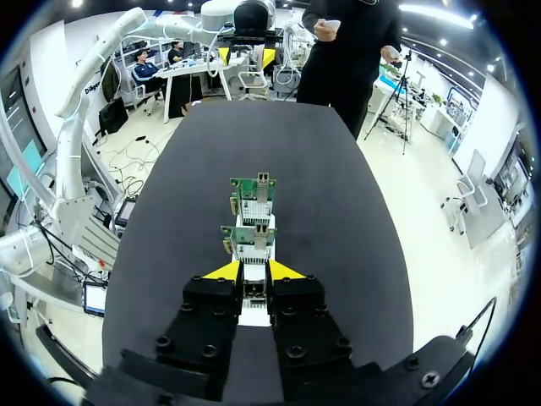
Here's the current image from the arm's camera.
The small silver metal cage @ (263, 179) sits 23.8 cm from the camera.
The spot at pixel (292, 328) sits 6.1 cm from the camera.
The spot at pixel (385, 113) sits 245.6 cm from the camera.
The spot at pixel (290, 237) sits 34.9 cm from the camera.
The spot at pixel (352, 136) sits 57.5 cm from the camera.
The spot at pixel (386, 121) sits 239.9 cm from the camera.
